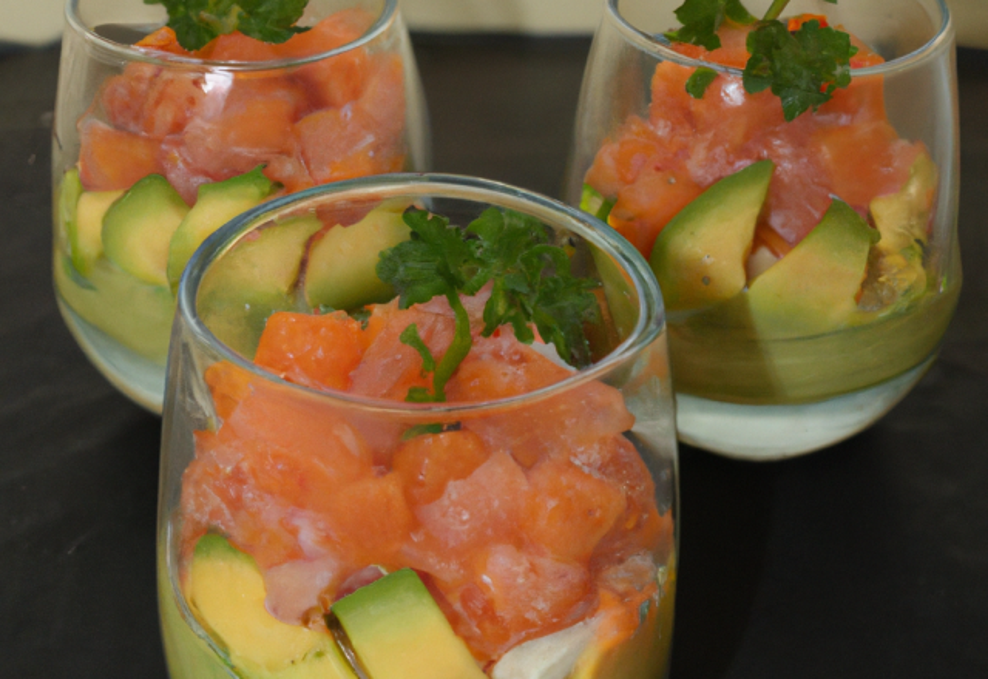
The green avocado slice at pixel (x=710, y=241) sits 273 mm from the camera.
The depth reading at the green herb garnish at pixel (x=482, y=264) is 233 mm.
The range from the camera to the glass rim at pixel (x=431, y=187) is 243 mm.
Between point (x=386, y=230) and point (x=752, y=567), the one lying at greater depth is point (x=752, y=567).
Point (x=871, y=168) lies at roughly 280 mm from the camera.
